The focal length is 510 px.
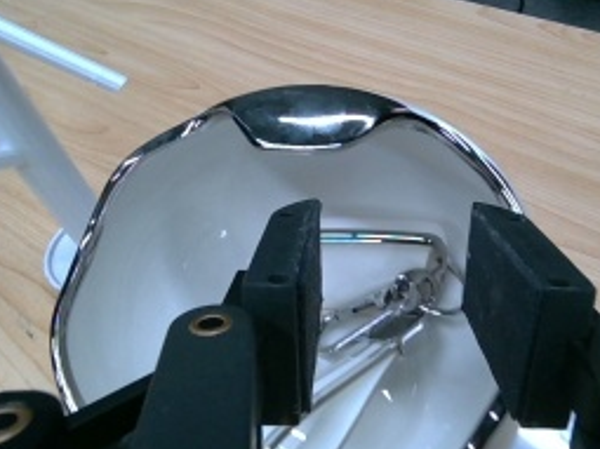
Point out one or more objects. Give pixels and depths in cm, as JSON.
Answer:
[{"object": "shiny metal bowl", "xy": [147, 182], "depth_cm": 16.4}]

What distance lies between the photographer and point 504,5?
139.6cm

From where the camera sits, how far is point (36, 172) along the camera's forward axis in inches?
8.35

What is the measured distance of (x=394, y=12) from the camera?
376 millimetres

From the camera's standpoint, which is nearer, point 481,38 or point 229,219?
point 229,219

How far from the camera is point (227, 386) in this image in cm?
6.0

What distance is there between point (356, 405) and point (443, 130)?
93 mm

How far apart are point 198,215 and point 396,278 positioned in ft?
0.25

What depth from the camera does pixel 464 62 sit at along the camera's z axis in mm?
326

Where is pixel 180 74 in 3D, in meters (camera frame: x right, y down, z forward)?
(-0.083, -0.106, 0.371)

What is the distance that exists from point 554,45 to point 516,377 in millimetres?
315

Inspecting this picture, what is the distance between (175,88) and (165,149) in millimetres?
220

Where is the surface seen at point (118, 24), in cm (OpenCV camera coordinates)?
(-14.4, -16.1, 42.8)

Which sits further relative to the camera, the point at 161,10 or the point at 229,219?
the point at 161,10

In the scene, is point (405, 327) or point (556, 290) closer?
point (556, 290)

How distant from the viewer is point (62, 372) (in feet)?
0.45

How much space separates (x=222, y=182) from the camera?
18.5cm

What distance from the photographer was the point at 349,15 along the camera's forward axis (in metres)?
0.38
